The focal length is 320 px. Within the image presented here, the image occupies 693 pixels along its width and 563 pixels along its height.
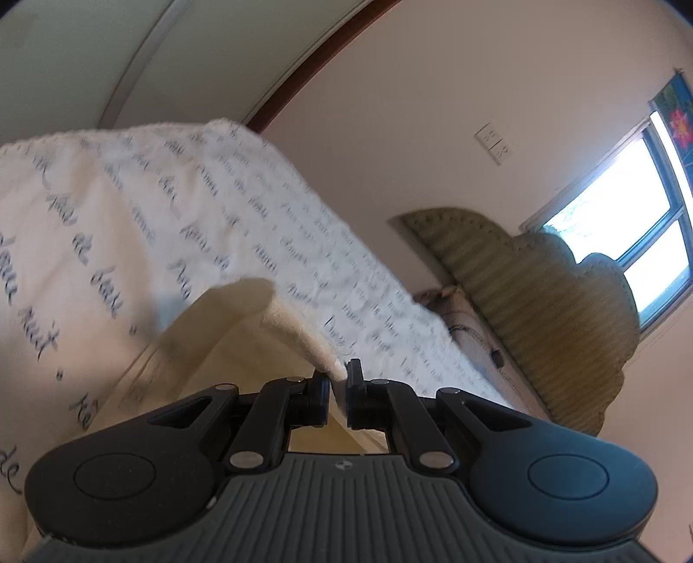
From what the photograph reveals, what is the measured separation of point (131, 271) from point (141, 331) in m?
0.05

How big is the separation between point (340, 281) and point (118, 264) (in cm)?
32.4

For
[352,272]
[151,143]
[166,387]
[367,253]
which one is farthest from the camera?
[367,253]

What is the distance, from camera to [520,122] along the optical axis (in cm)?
110.2

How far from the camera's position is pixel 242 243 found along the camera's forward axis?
35.3 centimetres

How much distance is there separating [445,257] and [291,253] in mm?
1074

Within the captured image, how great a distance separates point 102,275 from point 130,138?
0.21 meters

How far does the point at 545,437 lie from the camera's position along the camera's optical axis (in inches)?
2.39

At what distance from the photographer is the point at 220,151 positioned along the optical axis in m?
0.42

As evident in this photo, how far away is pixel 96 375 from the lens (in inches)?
6.01

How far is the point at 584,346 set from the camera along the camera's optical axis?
1366 millimetres

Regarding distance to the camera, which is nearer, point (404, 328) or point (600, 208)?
point (404, 328)

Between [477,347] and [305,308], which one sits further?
[477,347]

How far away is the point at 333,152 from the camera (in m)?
1.32

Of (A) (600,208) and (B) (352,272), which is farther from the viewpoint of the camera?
(A) (600,208)

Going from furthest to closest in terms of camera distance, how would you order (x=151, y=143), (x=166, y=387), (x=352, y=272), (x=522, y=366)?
(x=522, y=366), (x=352, y=272), (x=151, y=143), (x=166, y=387)

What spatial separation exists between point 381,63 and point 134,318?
1390 millimetres

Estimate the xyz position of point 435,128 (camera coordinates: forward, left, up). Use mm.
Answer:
(1196, -387, 682)

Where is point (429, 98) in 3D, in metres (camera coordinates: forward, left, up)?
(1.150, -0.358, 0.807)

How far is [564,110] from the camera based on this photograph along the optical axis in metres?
1.02

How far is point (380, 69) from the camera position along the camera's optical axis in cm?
113.4

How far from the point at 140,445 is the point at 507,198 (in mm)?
1479

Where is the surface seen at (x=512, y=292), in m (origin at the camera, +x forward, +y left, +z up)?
(1.351, -0.780, -0.008)
